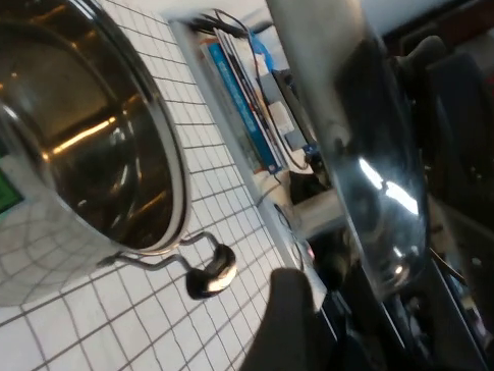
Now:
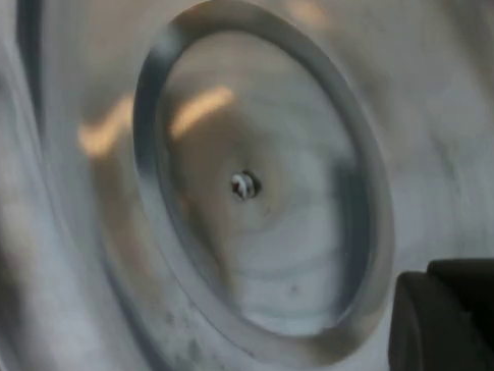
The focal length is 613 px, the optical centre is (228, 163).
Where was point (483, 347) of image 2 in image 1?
on the gripper
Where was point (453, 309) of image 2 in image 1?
on the gripper
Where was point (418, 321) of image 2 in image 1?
on the gripper
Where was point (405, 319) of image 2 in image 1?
on the gripper
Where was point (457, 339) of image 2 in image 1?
on the gripper
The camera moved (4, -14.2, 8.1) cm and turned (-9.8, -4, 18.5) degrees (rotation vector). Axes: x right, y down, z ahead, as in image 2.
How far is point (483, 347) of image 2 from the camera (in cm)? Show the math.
Match in image 1: it moves with the camera, so can't triangulate
Depth ≈ 8.4 cm
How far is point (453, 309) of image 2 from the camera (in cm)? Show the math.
Match in image 1: it moves with the camera, so can't triangulate
Depth ≈ 9.5 cm
